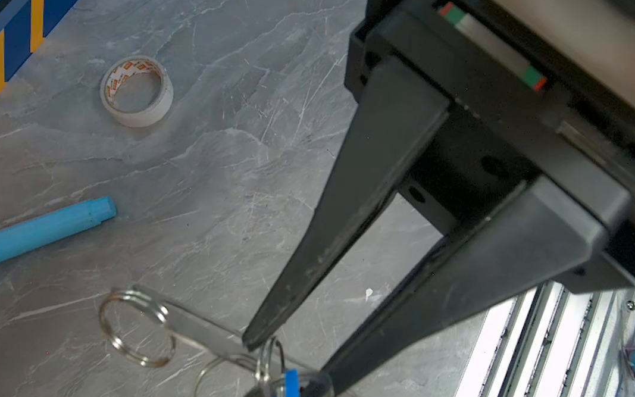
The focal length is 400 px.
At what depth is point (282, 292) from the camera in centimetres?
10.4

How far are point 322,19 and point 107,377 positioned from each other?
0.52 meters

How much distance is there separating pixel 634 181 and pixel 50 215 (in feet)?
1.75

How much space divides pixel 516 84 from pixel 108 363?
1.564ft

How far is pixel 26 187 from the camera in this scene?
1.648ft

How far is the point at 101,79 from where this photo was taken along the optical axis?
1.754ft

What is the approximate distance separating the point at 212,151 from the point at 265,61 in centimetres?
14.7

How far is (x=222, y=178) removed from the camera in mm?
508

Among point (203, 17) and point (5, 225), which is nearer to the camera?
point (5, 225)

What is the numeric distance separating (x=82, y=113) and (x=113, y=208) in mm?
153

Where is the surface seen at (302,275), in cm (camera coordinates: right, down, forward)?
(-0.4, 1.9, 10.4)

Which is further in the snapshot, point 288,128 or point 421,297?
point 288,128

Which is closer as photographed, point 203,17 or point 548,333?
point 548,333

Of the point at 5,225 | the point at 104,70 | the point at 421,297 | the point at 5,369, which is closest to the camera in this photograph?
the point at 421,297

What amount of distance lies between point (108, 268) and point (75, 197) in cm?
10.5

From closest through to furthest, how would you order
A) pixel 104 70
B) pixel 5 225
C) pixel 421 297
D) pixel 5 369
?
pixel 421 297
pixel 5 369
pixel 5 225
pixel 104 70

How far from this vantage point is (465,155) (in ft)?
0.37

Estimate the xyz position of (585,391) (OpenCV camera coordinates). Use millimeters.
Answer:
(276, 188, 427)

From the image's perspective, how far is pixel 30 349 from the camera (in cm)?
43.3

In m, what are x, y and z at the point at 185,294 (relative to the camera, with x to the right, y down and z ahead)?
(-0.155, 0.105, 0.456)

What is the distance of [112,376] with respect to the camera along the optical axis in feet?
1.39

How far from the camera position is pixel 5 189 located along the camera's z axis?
0.50 m

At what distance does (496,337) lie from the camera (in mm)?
452
